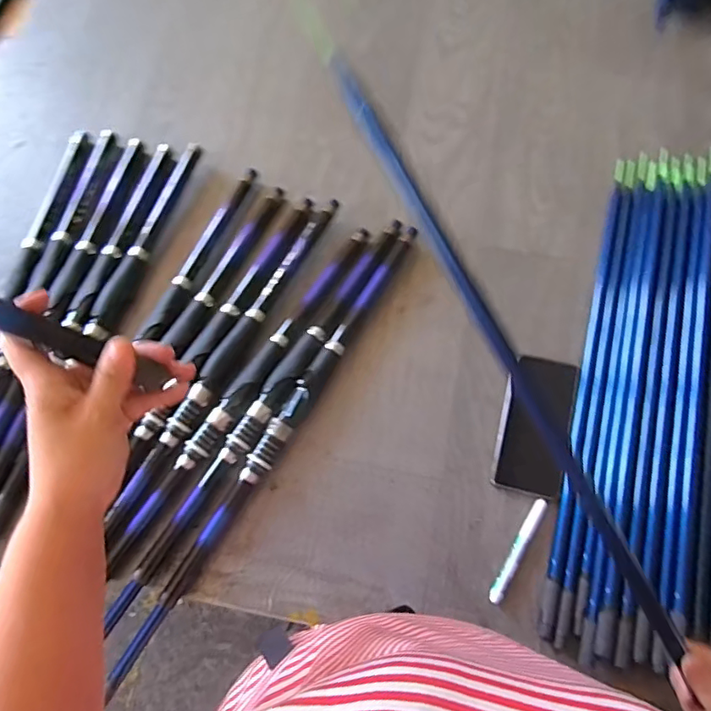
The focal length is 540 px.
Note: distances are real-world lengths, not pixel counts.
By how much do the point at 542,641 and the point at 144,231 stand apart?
0.661 metres

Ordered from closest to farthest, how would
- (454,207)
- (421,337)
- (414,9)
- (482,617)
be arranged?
(482,617)
(421,337)
(454,207)
(414,9)

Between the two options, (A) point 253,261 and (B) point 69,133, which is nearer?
(A) point 253,261

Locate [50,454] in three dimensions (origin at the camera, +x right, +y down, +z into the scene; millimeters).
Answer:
(-179, 59, 310)

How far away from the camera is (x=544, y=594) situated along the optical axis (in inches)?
21.32

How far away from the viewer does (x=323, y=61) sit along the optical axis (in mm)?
821

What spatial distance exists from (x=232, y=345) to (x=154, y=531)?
0.227 metres

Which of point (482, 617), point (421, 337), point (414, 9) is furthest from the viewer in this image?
point (414, 9)

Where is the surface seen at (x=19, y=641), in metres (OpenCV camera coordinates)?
(-0.190, 0.162, 0.285)

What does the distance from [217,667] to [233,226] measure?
3.486 feet

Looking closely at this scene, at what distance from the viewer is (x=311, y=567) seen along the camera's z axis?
0.559 meters

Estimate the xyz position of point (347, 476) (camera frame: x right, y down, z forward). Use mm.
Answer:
(-10, 137, 592)

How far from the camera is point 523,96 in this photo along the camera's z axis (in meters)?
0.810

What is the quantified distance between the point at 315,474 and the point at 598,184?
53.1cm

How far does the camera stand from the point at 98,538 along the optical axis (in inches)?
13.18

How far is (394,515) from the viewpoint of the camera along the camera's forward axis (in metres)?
0.579

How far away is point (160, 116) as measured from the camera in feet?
2.626

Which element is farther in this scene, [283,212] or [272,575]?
[283,212]

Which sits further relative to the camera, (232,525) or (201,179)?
(201,179)

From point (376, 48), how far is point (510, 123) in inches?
8.71

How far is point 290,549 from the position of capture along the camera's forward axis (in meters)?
0.569

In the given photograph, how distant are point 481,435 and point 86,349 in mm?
428

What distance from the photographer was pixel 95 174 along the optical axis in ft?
2.474
